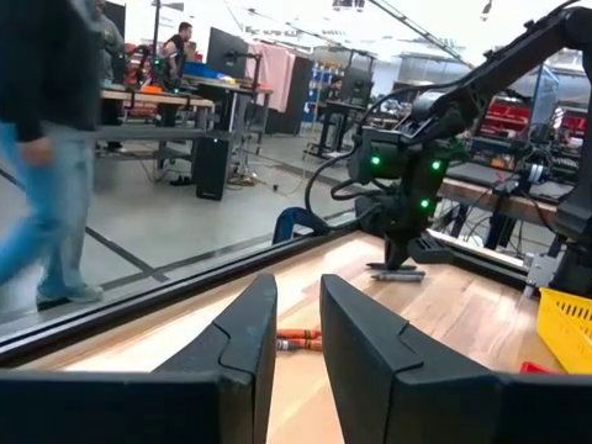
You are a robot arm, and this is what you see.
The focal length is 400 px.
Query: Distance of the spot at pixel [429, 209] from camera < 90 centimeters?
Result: yes
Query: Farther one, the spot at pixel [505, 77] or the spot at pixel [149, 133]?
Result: spot at pixel [149, 133]
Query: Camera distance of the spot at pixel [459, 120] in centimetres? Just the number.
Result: 53.5
